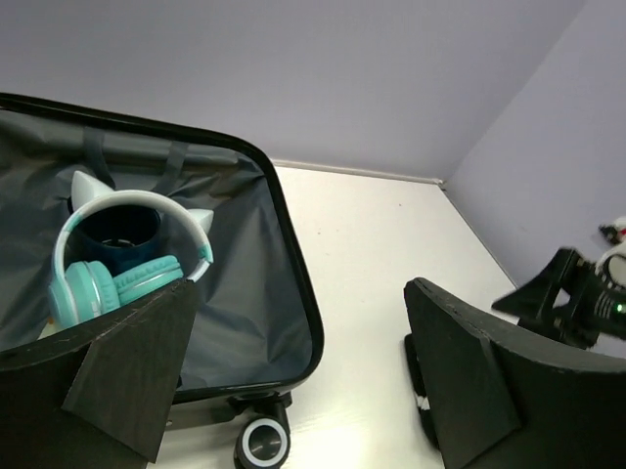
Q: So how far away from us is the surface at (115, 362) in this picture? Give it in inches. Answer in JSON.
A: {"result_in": 3.6}
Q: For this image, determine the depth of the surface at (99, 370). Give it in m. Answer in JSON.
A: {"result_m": 0.084}
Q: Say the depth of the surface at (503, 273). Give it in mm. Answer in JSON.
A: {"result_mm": 888}
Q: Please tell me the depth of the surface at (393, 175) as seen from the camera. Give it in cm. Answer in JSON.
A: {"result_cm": 100.1}
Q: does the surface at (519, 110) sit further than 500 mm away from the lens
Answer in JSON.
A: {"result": true}
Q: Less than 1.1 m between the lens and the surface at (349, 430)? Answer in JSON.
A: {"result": true}
